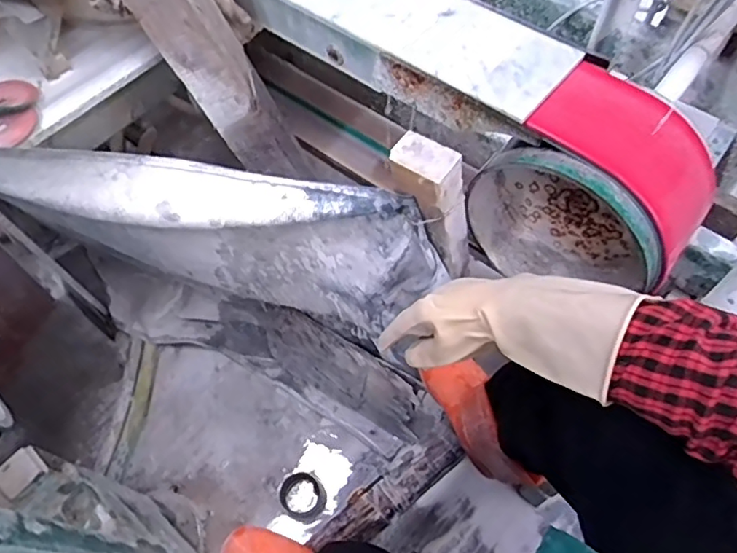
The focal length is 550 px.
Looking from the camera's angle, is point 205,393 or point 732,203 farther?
point 205,393

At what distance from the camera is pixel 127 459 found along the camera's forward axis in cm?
115.5

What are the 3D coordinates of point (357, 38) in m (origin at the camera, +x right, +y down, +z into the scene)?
(-0.014, -0.304, 0.709)

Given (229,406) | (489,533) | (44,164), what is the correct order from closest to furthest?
1. (44,164)
2. (489,533)
3. (229,406)

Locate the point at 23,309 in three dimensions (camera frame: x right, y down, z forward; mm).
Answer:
(-757, 72, 1222)

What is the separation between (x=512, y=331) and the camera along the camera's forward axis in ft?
1.418

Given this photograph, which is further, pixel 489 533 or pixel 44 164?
pixel 489 533

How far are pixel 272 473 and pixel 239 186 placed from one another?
2.239 feet

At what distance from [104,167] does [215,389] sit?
2.128 ft

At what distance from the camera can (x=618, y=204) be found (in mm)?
606

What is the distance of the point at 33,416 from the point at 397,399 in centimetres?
83.0

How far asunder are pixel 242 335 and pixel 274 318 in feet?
0.467

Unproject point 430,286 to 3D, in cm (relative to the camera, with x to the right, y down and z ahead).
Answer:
(8.7, 1.5, 78.4)

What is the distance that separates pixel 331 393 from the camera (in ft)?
3.965

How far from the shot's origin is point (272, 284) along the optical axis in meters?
0.991

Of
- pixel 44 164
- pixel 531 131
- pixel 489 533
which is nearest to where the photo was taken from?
pixel 531 131

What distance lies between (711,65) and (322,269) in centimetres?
85.2

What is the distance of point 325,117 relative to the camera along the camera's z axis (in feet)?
3.371

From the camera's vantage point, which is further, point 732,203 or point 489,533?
point 489,533

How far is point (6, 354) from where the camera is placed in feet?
3.922

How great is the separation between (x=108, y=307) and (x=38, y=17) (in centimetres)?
70.9

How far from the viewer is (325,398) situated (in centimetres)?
122.1

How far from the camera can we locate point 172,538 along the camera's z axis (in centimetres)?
93.5
